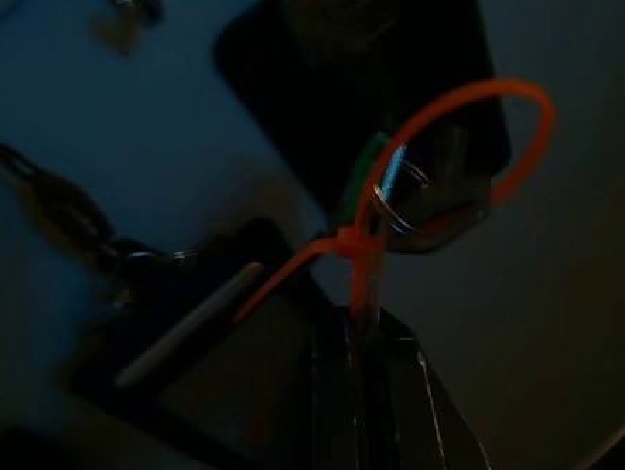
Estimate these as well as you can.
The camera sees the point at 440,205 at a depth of 98 mm.
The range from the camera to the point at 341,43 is 141 mm.
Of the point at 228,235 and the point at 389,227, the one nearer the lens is the point at 389,227.
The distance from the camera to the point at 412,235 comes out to 100 mm.
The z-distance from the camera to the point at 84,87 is 113 mm.
